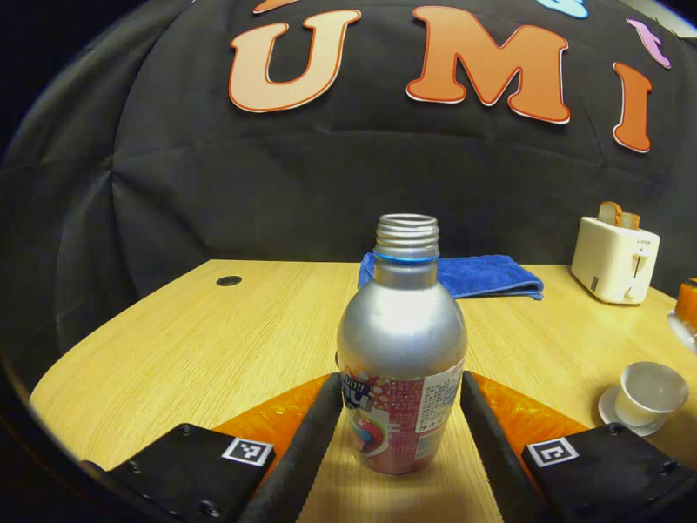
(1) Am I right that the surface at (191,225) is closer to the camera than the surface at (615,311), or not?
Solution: No
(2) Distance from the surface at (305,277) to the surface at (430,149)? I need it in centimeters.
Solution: Roughly 33.4 cm
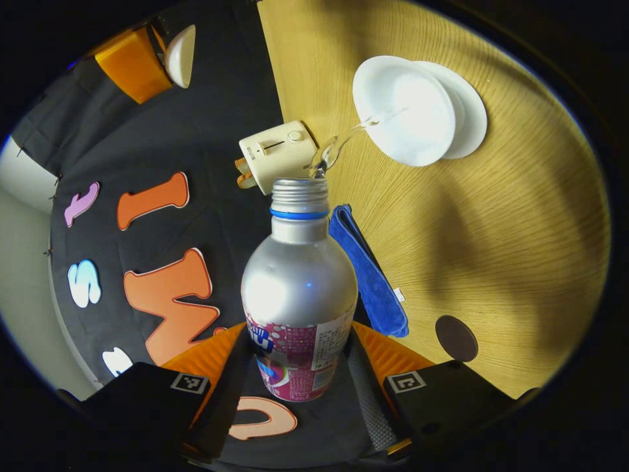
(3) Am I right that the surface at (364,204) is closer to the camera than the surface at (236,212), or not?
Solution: Yes
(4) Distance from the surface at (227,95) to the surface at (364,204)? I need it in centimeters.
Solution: Roughly 57.0 cm
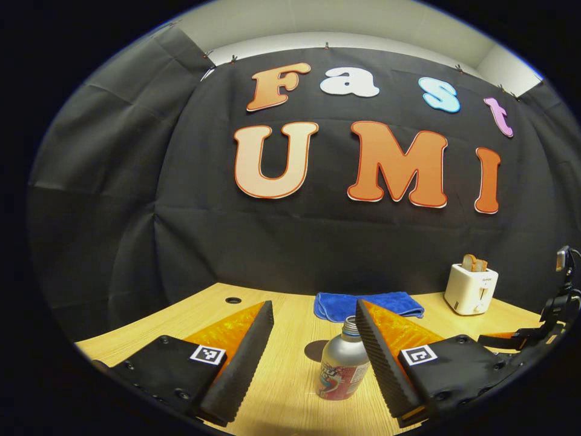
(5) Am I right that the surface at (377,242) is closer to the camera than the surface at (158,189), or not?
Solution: Yes
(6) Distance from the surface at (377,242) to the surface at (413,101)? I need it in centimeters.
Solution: Roughly 60.9 cm
